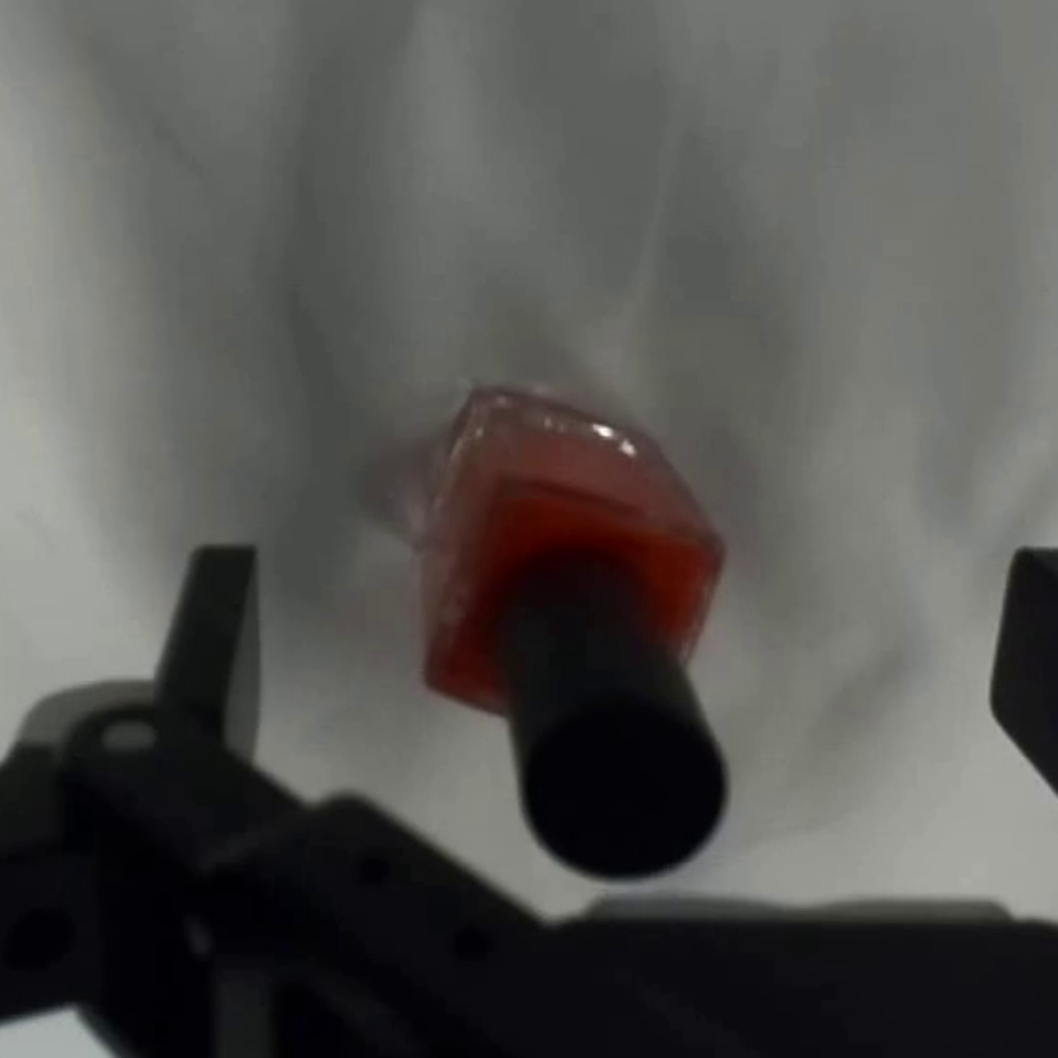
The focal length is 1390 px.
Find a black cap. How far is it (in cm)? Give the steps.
Pixel: (622, 774)
Endpoints: (516, 753), (684, 678)
Size in pixels = sqrt((684 - 516)**2 + (753 - 678)**2) = 184 px
Physical size ~ 1.6 cm
Depth = focal length * physical size / size in pixels = 1390 * 1.6 / 184 = 12.1 cm
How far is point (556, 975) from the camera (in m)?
0.080
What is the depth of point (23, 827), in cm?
11.1
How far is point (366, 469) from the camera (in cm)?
19.0
